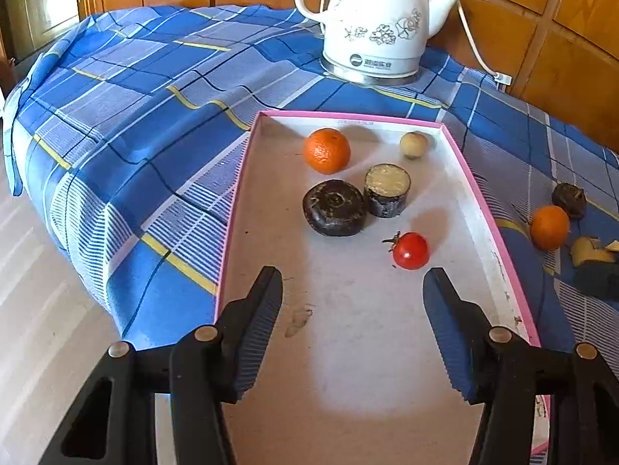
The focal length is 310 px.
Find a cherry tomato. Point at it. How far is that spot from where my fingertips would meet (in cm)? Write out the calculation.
Where the fingertips would meet: pixel (350, 272), depth ≈ 13.1 cm
Cherry tomato: pixel (410, 251), depth ≈ 20.2 cm
Ahead = object depth − fingertip depth = 20.2 − 13.1 = 7.1 cm
Right of the fingertips ≈ 3.9 cm
Down from the fingertips ≈ 0.5 cm
Distance = √(ahead² + right² + down²) = √(7.1² + 3.9² + 0.5²) = 8.1 cm
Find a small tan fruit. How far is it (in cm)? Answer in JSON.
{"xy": [413, 145], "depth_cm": 29.0}
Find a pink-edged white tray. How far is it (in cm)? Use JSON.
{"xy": [448, 215], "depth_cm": 25.7}
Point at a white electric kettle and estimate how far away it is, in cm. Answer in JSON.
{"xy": [379, 24], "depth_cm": 35.2}
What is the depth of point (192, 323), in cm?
16.6
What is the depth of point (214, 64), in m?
0.372
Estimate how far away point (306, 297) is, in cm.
18.9
